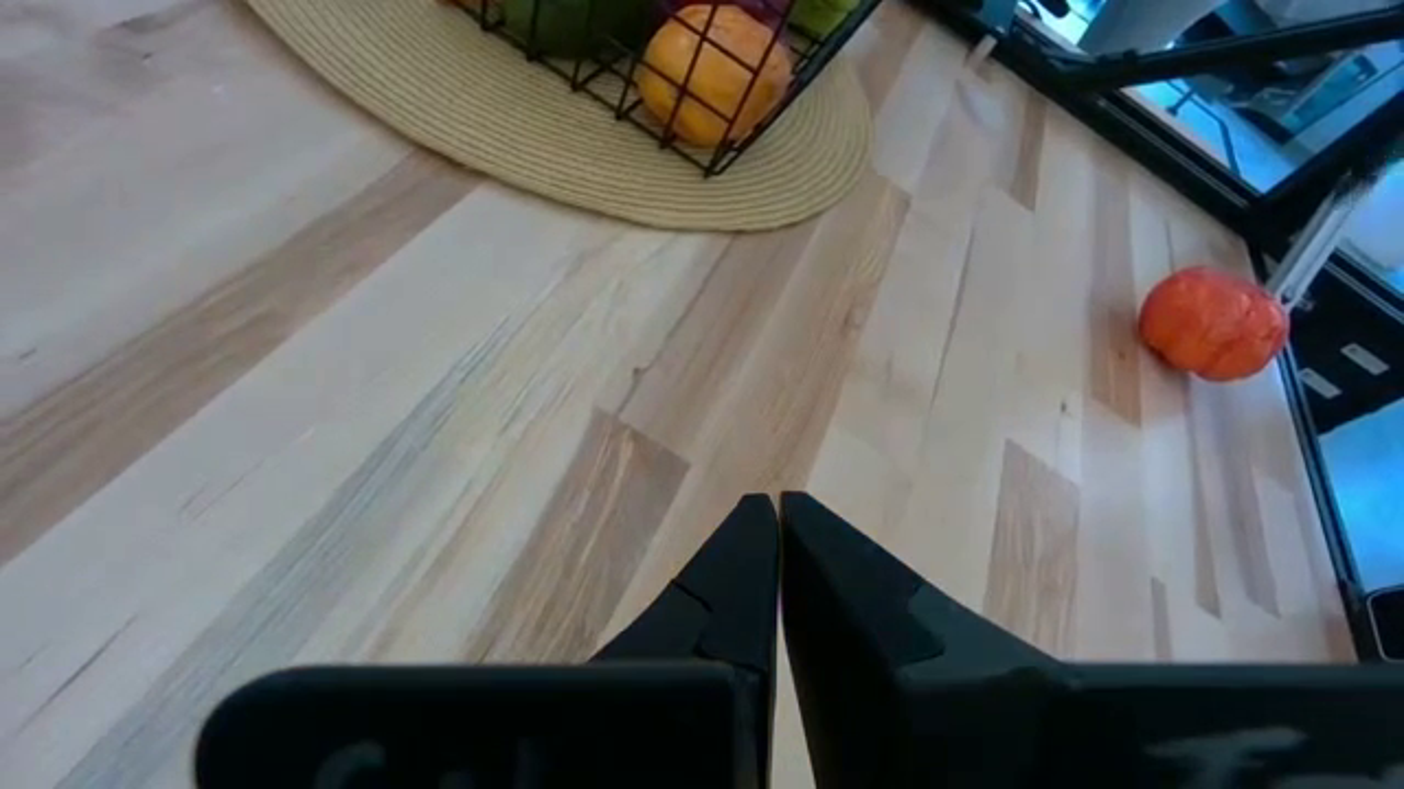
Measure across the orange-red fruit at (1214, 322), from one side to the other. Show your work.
Real size ≈ 6.1 cm
Edge pixels: (1196, 370), (1232, 276)
Size in pixels = sqrt((1232 - 1196)^2 + (370 - 276)^2) = 101 px
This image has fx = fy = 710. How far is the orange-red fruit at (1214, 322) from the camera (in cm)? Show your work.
Depth = focal length * real size / size in pixels = 710 * 6.1 / 101 = 42.9 cm
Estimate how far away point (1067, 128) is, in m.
0.616
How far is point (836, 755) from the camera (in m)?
0.075
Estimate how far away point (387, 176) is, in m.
0.274
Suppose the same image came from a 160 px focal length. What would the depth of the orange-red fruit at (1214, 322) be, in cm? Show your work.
Depth = focal length * real size / size in pixels = 160 * 6.1 / 101 = 9.7 cm
